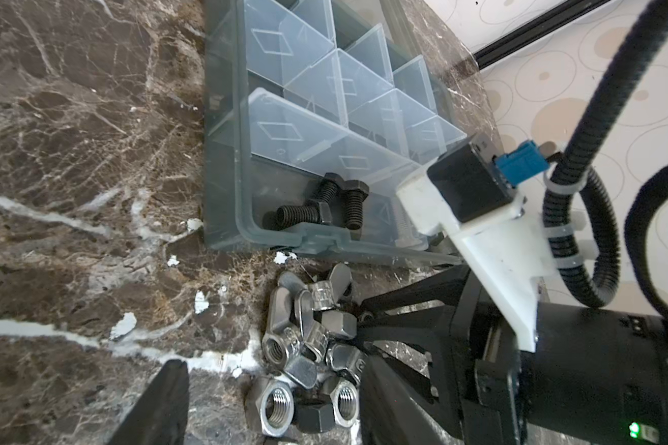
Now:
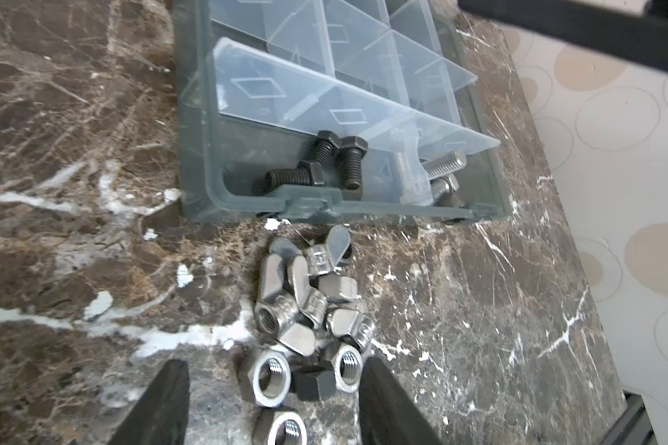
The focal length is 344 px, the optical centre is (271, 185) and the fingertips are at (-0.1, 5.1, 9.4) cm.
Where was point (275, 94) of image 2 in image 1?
[293, 137]
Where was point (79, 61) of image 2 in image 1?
[121, 95]
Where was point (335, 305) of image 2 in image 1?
[335, 340]
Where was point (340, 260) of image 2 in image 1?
[341, 297]
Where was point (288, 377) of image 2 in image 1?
[291, 407]
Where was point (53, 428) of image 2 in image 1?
out of view
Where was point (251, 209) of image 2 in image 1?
[271, 242]
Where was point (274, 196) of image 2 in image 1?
[292, 232]
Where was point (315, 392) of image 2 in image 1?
[316, 424]
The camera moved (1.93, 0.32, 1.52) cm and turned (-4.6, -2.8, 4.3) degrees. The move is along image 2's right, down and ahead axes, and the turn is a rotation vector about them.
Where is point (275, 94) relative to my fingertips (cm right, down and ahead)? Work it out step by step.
Same point in image 1: (293, 137)
Lens distortion: small
Corrected for the turn = (293, 137) rotated by (4.6, 2.8, -4.3) degrees = (306, 106)
Shift in x = 306 − 275 = 31 px
Pixels from centre = 306 − 271 = 35 px
Depth = (focal length × move right − pixels from centre × move ahead) / shift = (344 × 1.93 − 35 × 1.52) / 31 = (663.92 − 53.2) / 31 = 610.72 / 31 = 19.7 cm
Right of the camera ≈ 0.2 cm
Down from the camera ≈ -4.9 cm
From the fingertips = (right, down, depth) − fingertips = (0.2, -4.9, 19.7) − (-0.1, 5.1, 9.4) = (0.3, -10.0, 10.3) cm
Between the fingers? no
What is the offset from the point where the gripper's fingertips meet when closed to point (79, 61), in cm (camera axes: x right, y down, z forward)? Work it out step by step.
Same point in image 1: (121, 95)
Lens distortion: small
Corrected for the turn = (121, 95) rotated by (4.6, 2.8, -4.3) degrees = (130, 78)
Shift in x = 130 − 79 = 51 px
Pixels from centre = 130 − 271 = -141 px
Depth = (focal length × move right − pixels from centre × move ahead) / shift = (344 × 1.93 − (-141) × 1.52) / 51 = (663.92 − (-214.32)) / 51 = 878.24 / 51 = 17.2 cm
Right of the camera ≈ -9.6 cm
Down from the camera ≈ -5.8 cm
From the fingertips = (right, down, depth) − fingertips = (-9.6, -5.8, 17.2) − (-0.1, 5.1, 9.4) = (-9.5, -10.9, 7.8) cm
Between the fingers? no
